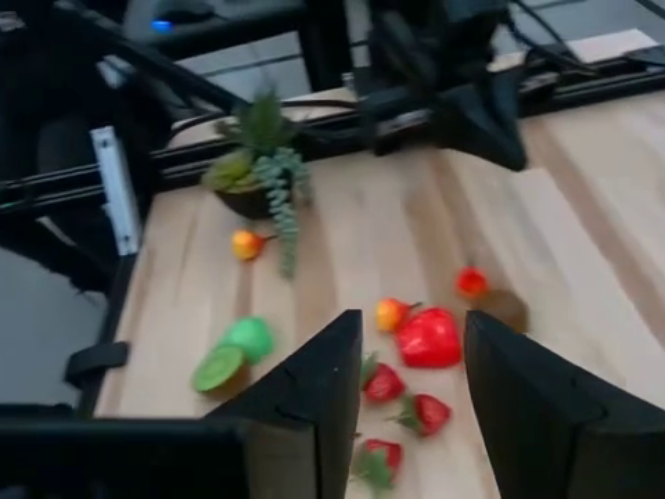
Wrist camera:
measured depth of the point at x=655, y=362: 0.341 m
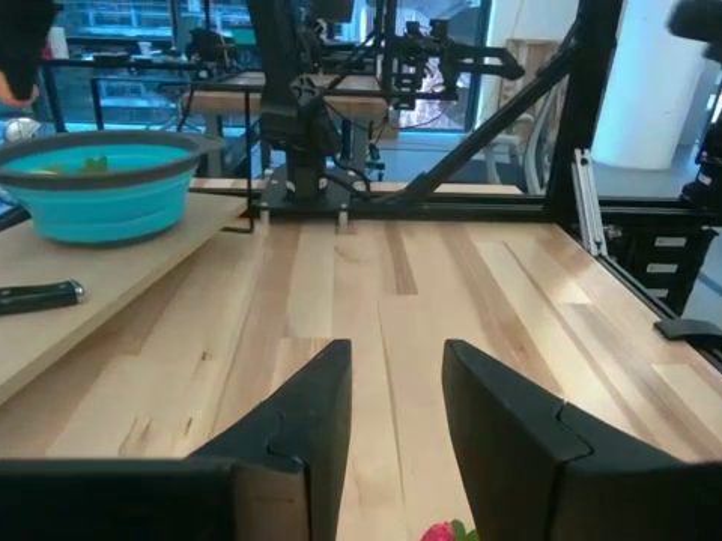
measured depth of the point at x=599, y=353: 0.414 m
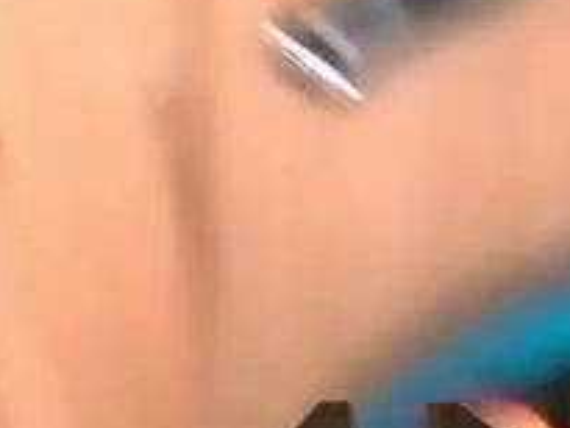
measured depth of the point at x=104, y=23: 0.284 m
